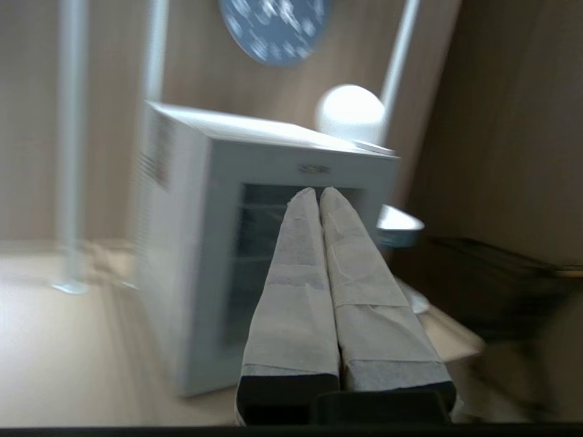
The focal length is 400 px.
What's the distance to the surface at (169,238) from the camera position (cm)? No need to be exact. Digits only.
65
What's the distance to the surface at (57,122) from the camera position (cm)? No need to be exact. Digits only.
83
What's the distance to the surface at (56,360) from the camera position (cm)? No need to be exact. Digits only.
67
